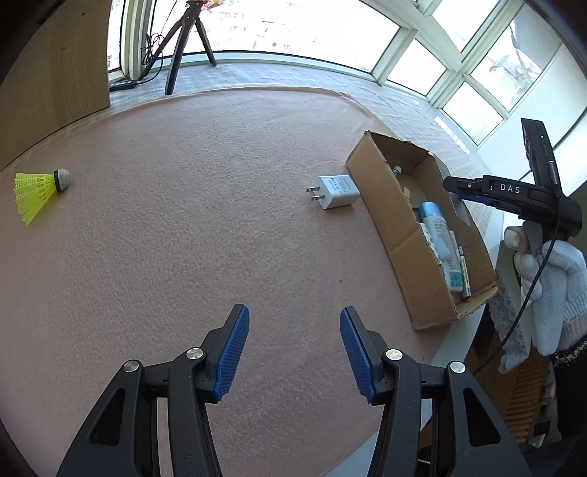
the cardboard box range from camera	19.8 cm
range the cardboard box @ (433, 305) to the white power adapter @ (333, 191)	16.5 cm
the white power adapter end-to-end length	5.4 cm
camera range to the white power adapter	24.4 cm
